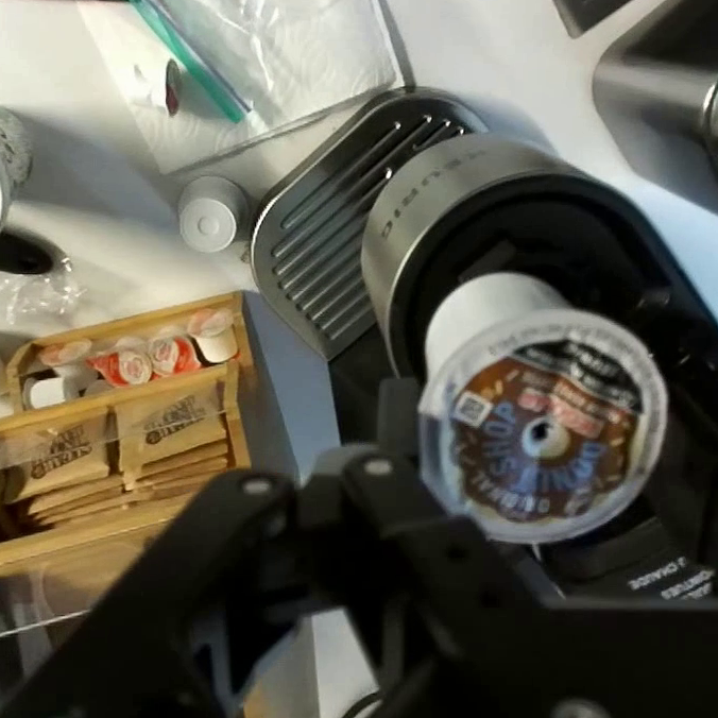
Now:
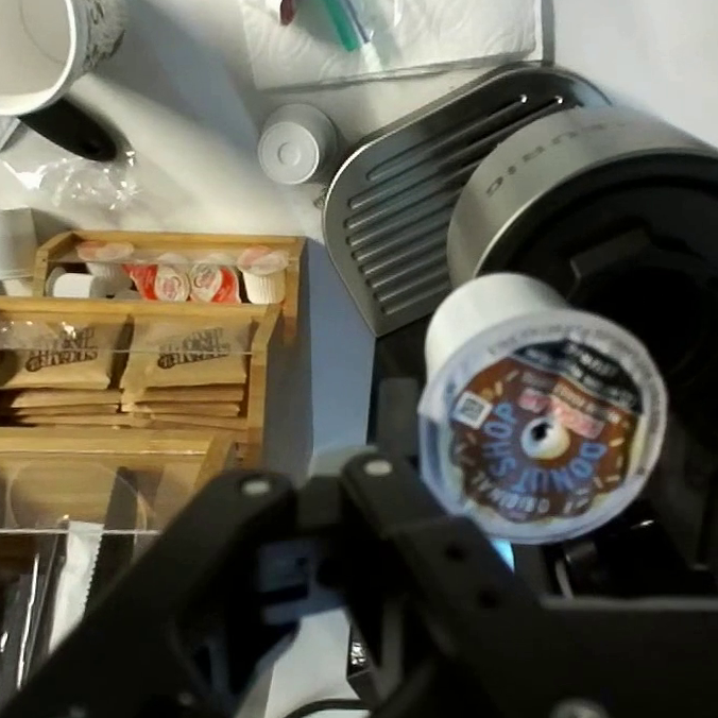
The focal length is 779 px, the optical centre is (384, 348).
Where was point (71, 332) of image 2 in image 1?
[61, 435]
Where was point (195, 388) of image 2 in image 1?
[185, 453]
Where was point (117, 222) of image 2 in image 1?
[69, 323]
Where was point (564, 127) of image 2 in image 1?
[432, 165]
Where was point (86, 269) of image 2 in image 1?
[54, 373]
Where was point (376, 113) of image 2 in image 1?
[274, 167]
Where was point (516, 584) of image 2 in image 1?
on the gripper
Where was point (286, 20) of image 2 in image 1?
[173, 110]
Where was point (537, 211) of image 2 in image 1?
[423, 248]
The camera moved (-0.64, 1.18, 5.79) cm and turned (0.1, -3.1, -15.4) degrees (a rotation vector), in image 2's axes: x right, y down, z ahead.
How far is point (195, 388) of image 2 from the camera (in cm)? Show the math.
Match in image 1: (185, 453)
Lens distortion: small
Without the rotation = (185, 453) rotated by (-0.1, 3.1, 15.4) degrees = (208, 403)
Parallax in y = 403 - 388 = 15 px
Pixels from centre = 403 - 348 = 55 px
Depth = (focal length * move down - pixels from centre * move ahead) / parallax = (779 * 1.18 - 55 * 5.79) / 15 = (919.22 - 318.45) / 15 = 600.77 / 15 = 40.1 cm
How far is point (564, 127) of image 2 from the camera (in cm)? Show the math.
Match in image 1: (432, 165)
Lens distortion: small
Without the rotation = (432, 165) rotated by (-0.1, 3.1, 15.4) degrees = (521, 190)
Parallax in y = 190 - 127 = 63 px
Pixels from centre = 190 - 348 = -158 px
Depth = (focal length * move down - pixels from centre * move ahead) / parallax = (779 * 1.18 - (-158) * 5.79) / 63 = (919.22 - (-914.82)) / 63 = 1834.04 / 63 = 29.1 cm
